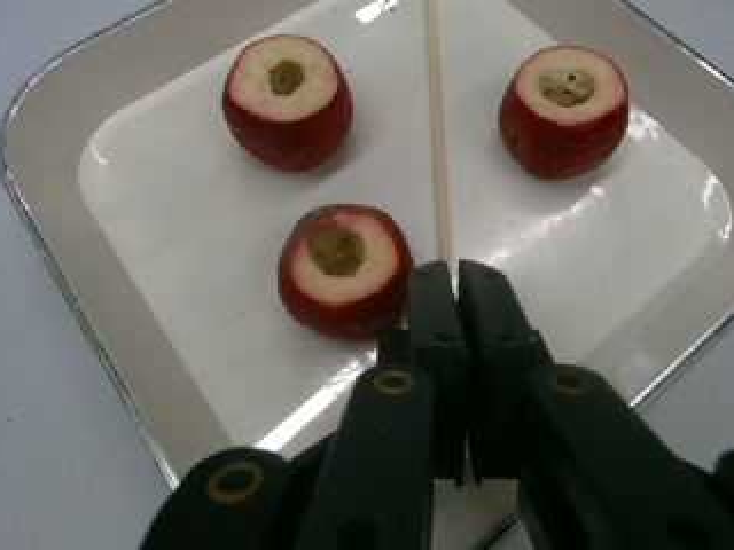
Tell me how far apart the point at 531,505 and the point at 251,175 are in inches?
4.04

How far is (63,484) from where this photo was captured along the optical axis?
110 mm

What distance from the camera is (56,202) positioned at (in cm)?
12.6

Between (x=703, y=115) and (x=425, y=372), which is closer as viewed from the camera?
(x=425, y=372)

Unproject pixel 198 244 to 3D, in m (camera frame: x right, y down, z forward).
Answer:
(-0.042, -0.008, 0.127)

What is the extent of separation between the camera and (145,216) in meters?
0.13

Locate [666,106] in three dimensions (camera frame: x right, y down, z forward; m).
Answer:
(0.080, -0.045, 0.126)

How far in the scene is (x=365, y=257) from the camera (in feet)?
0.33

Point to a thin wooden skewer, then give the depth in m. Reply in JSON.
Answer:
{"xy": [436, 124], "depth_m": 0.135}

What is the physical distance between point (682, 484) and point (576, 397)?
0.054ft

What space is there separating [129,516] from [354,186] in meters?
0.09

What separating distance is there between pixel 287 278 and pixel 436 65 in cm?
8.2

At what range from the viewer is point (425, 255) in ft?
0.40

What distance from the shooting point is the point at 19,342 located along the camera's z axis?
12.4cm

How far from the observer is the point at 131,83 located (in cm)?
14.3

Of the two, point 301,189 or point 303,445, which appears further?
point 301,189

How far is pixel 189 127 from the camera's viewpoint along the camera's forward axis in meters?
0.14

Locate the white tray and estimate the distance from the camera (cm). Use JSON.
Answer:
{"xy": [719, 124], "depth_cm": 11.8}
